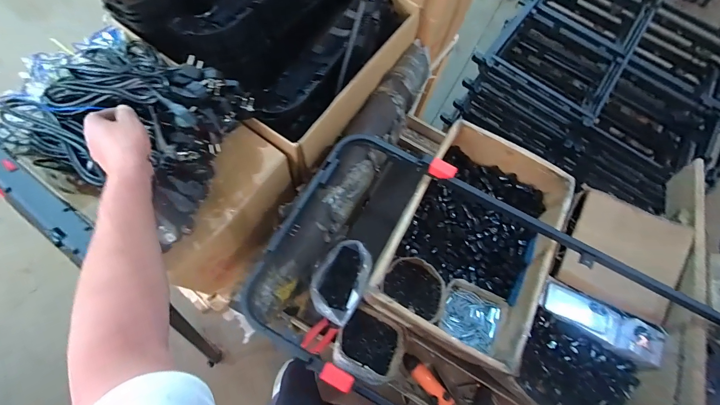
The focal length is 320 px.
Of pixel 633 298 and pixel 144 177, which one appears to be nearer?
pixel 144 177

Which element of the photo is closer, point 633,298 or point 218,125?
point 218,125

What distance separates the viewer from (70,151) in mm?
595

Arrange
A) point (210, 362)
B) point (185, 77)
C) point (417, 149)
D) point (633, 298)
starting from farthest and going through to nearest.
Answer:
point (210, 362) > point (417, 149) > point (633, 298) > point (185, 77)

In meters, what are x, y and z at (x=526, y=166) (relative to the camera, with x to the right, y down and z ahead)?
(0.455, -0.099, 0.884)

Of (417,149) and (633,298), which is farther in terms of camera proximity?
(417,149)

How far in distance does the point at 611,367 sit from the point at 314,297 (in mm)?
738

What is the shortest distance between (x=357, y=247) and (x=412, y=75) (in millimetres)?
505

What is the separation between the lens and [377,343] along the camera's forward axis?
81.2 centimetres

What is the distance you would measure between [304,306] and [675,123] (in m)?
2.031

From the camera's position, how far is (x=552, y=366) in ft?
2.629

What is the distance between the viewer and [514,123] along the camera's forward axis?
1575 millimetres

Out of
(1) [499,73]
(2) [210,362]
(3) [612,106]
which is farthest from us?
(3) [612,106]

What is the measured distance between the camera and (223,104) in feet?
2.002

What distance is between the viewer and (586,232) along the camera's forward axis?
862 millimetres

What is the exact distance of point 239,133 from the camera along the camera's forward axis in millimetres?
715

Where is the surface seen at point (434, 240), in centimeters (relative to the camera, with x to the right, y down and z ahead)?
(21.0, 10.8, 91.4)

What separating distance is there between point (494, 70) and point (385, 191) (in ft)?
2.719

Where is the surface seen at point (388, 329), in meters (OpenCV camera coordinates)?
(0.071, 0.322, 0.818)

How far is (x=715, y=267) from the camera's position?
0.803m

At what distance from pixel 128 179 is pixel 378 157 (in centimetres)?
52.7

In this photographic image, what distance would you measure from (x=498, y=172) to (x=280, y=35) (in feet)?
2.229

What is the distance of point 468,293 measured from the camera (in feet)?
2.760
